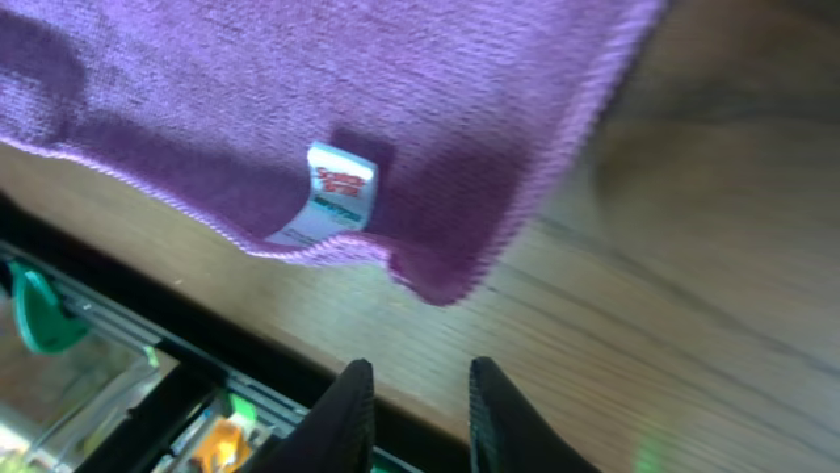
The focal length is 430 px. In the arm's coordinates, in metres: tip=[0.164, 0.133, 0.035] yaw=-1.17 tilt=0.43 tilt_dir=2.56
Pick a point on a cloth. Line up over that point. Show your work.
Cloth: pixel (181, 92)
Going straight down, the gripper lands at: (477, 249)
Offset right in the image ≈ -0.097 m
Offset up in the image ≈ 0.039 m
Image right, in the arm's axes = (cos(yaw), sin(yaw)) = (cos(-1.17), sin(-1.17)) = (0.390, -0.921)
Image up, in the arm's axes = (-sin(yaw), cos(yaw)) = (0.921, 0.390)
Move = offset right · image right + offset up · image up = -0.097 · (0.390, -0.921) + 0.039 · (0.921, 0.390) = (-0.002, 0.105) m
New position = tip + move = (0.164, 0.133) + (-0.002, 0.105) = (0.162, 0.238) m
Distance to move = √((-0.002)² + 0.105²) = 0.105 m
Lined up before moving (within 0.02 m)? 0.105 ≥ 0.02, so no
